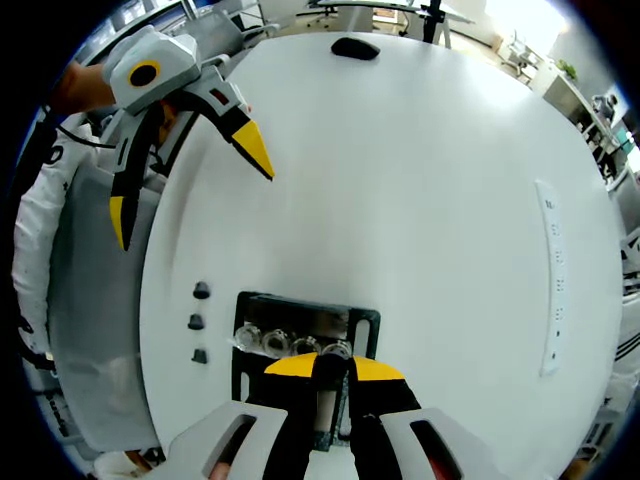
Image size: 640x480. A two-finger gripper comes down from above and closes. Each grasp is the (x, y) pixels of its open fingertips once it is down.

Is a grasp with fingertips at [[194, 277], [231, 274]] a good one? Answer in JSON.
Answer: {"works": false, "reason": "slips"}

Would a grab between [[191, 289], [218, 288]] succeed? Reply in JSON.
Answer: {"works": true}

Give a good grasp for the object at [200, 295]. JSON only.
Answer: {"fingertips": [[191, 289], [217, 290]]}

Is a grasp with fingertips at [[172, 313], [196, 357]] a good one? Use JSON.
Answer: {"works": false, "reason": "misses"}

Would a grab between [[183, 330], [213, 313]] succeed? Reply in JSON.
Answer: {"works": true}

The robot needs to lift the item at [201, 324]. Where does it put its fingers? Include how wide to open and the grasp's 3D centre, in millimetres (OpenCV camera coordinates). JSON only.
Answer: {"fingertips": [[185, 332], [212, 314]], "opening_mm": 49, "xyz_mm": [-144, 76, 190]}

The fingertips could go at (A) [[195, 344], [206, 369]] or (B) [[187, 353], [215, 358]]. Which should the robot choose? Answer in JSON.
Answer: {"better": "B", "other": "slips"}

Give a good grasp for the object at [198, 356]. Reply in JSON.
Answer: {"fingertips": [[189, 353], [213, 359]]}

